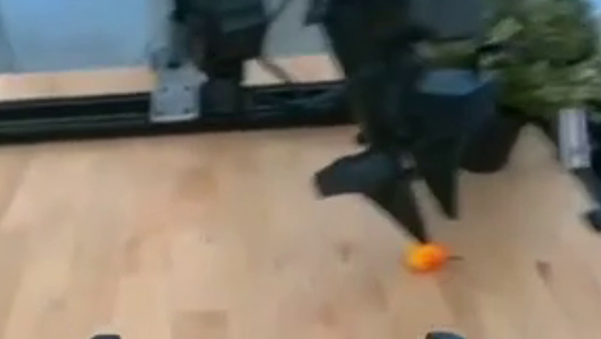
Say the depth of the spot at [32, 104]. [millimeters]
808
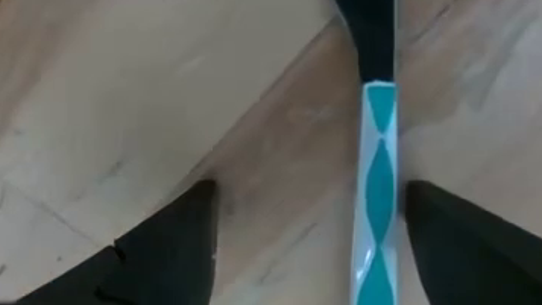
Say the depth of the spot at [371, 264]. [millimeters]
105
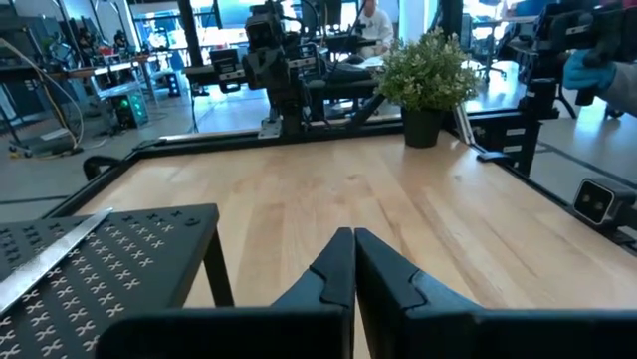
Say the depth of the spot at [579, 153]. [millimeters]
2592
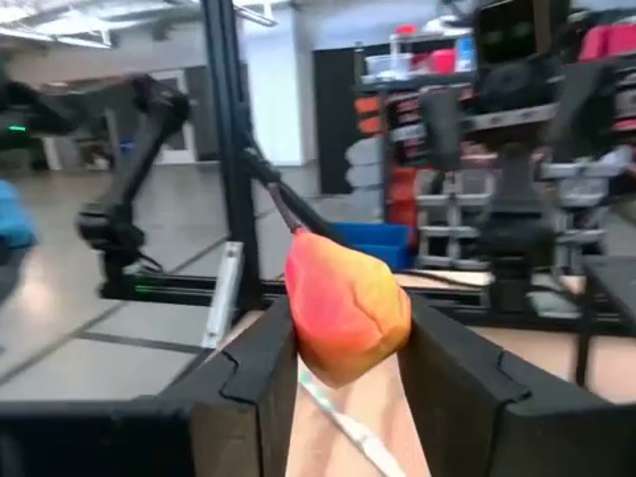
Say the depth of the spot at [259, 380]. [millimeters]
64
